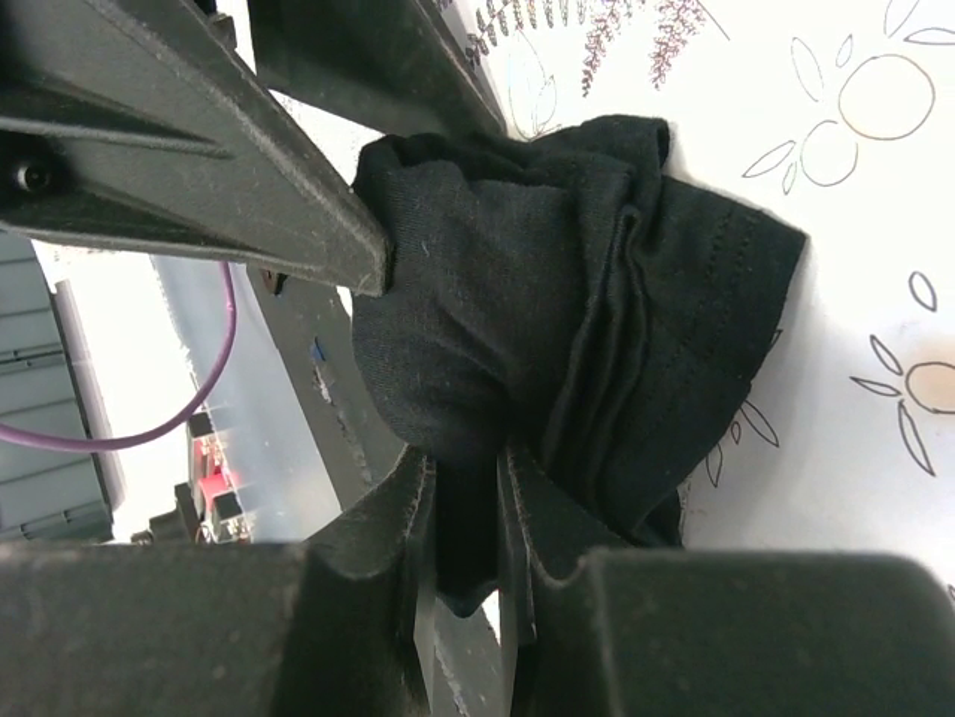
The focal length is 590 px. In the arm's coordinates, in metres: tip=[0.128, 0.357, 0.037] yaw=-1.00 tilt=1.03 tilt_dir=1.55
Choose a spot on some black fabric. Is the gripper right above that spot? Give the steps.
Black fabric: pixel (582, 302)
Spot straight below the gripper: (551, 413)
Gap right in the image ≈ 0.030 m
Gap up in the image ≈ 0.041 m
Image right, in the arm's axes = (cos(yaw), sin(yaw)) = (cos(-1.00), sin(-1.00)) = (0.540, -0.841)
Image up, in the arm's axes = (-sin(yaw), cos(yaw)) = (0.841, 0.540)
Move = gap right × image right + gap up × image up = 0.030 × (0.540, -0.841) + 0.041 × (0.841, 0.540) = (0.051, -0.003) m
Target = tip + move = (0.128, 0.357) + (0.051, -0.003) = (0.179, 0.354) m
Distance to move = √(0.051² + (-0.003)²) = 0.051 m
Lined up (within 0.02 m)? 0.051 ≥ 0.02, so no
